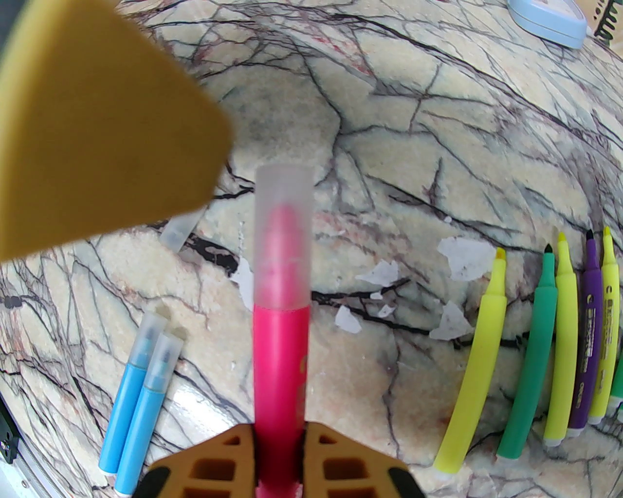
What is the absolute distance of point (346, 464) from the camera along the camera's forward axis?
0.222ft

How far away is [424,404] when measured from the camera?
140 mm

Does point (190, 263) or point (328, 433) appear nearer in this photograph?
point (328, 433)

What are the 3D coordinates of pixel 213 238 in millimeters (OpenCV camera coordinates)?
(-40, -8, 196)

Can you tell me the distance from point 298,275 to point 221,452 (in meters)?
0.050

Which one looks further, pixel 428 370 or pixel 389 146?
pixel 389 146

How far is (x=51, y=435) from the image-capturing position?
19.5cm

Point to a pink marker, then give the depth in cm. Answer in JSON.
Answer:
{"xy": [279, 370], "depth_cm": 7.8}

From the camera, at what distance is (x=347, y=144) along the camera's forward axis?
189 millimetres

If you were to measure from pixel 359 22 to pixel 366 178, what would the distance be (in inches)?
6.19

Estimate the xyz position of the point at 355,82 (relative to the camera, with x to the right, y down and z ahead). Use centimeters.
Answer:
(5.2, -11.7, 20.0)

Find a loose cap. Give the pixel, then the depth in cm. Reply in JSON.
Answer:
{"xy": [177, 231], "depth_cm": 20.5}

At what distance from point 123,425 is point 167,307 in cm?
8.7

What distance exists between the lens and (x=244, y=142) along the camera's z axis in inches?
8.22

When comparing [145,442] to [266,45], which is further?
[266,45]

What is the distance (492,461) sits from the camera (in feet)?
0.386

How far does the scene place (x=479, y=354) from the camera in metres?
0.129

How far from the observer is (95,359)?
199 millimetres

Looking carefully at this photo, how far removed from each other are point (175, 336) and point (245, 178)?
106 mm
